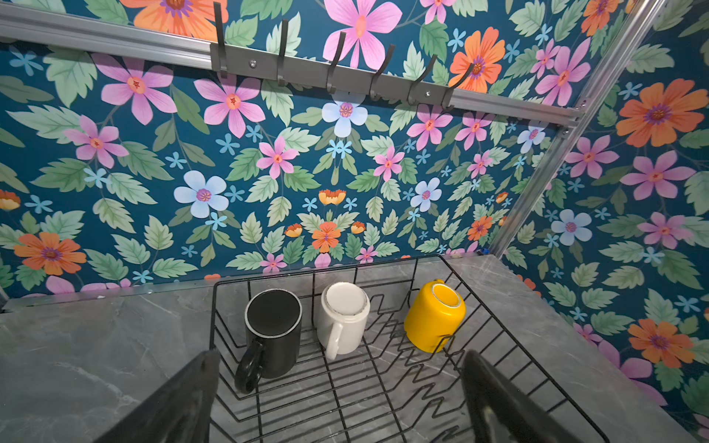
Is it wrong to say that the black mug seen at (274,309) sits right of the yellow mug seen at (437,312) from the camera's point of view?
Yes
Working right-to-left across the frame, which of the black mug seen at (274,309) and the yellow mug seen at (437,312) gets handled last, the yellow mug seen at (437,312) or the black mug seen at (274,309)?
The black mug
